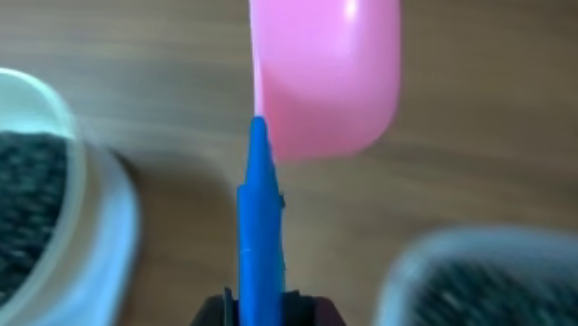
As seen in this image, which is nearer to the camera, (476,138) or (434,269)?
(434,269)

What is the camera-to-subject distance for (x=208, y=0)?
1.475 ft

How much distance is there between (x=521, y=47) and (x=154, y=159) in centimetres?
26.9

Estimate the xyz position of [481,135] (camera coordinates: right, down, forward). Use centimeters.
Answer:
(12.4, -1.9, 36.8)

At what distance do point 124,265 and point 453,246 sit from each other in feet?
0.69

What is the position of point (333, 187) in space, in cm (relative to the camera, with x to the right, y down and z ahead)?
(2.9, 1.5, 37.7)

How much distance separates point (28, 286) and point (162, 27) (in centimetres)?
24.1

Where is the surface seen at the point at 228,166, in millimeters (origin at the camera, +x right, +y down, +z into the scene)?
(-42, 2, 396)

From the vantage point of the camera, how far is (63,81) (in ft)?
1.49

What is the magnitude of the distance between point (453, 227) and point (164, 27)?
0.883 ft

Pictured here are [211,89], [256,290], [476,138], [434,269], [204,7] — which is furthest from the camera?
[204,7]

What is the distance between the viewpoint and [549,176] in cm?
35.1

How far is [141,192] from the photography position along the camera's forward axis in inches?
15.89

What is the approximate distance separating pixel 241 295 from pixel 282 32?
0.06m

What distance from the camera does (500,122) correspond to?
368 millimetres

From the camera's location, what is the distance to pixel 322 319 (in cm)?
8.3

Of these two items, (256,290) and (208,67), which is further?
(208,67)

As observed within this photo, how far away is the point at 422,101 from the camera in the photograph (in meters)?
0.38

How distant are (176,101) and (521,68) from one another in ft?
0.81

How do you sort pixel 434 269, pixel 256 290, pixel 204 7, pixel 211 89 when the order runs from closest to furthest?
pixel 256 290, pixel 434 269, pixel 211 89, pixel 204 7

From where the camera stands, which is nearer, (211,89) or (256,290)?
(256,290)

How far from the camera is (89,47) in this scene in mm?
459

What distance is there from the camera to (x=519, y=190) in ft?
1.16
